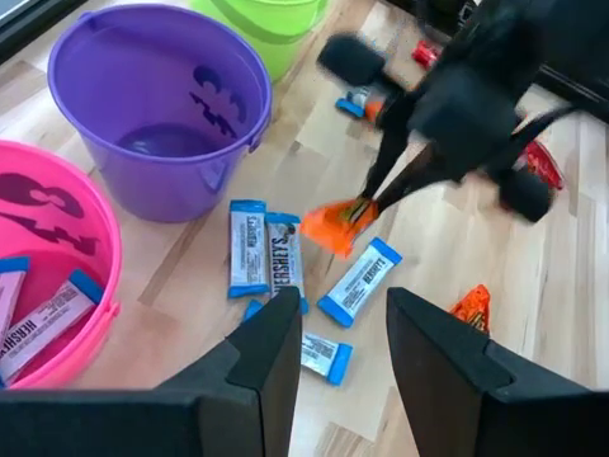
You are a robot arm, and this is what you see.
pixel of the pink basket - <89, 241>
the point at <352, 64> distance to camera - 27 centimeters
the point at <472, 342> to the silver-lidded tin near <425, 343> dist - not in frame
